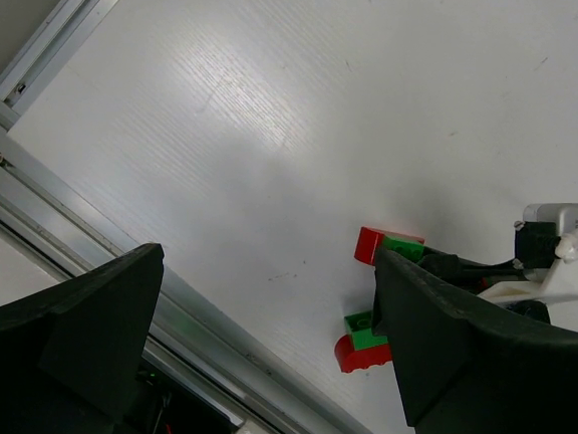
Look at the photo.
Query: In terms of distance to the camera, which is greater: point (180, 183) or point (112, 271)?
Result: point (180, 183)
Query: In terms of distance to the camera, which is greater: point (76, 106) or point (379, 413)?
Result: point (379, 413)
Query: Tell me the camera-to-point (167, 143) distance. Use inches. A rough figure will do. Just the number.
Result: 13
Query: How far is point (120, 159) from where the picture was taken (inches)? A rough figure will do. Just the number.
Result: 13
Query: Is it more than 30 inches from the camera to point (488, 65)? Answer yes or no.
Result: no
